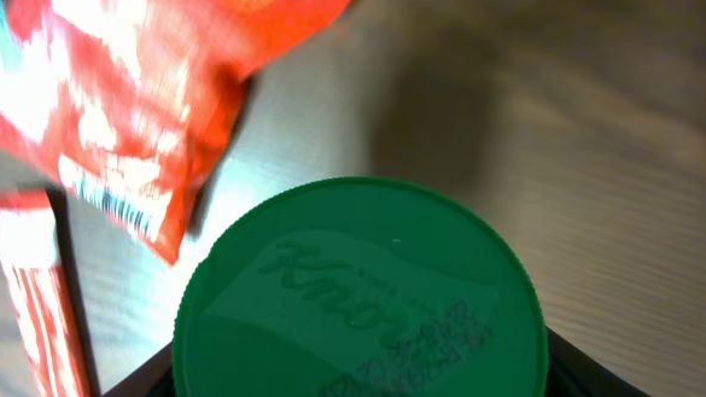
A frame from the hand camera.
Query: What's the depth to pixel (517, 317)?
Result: ~2.5 inches.
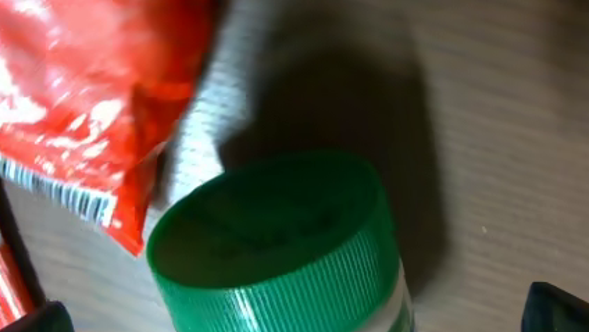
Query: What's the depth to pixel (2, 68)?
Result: ~4.3 inches.
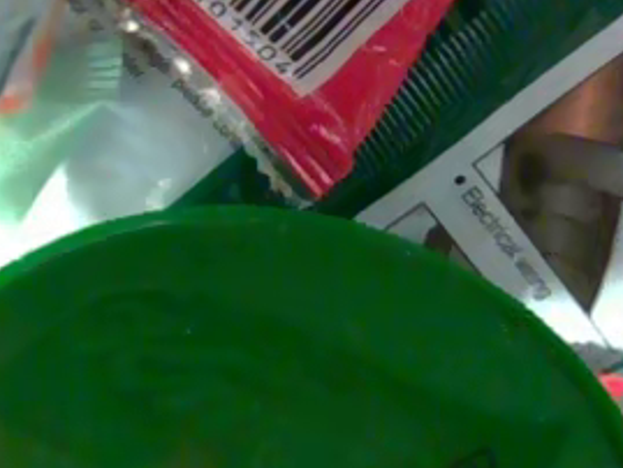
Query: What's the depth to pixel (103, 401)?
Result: ~2.5 inches.
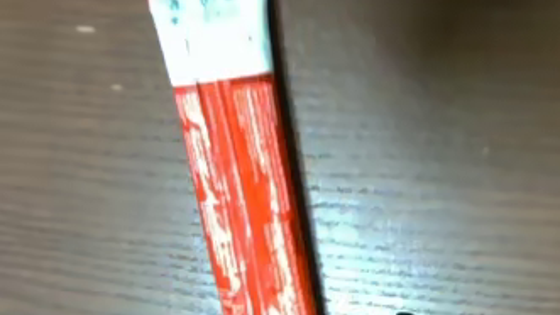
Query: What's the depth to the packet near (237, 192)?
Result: ~6.4 inches.
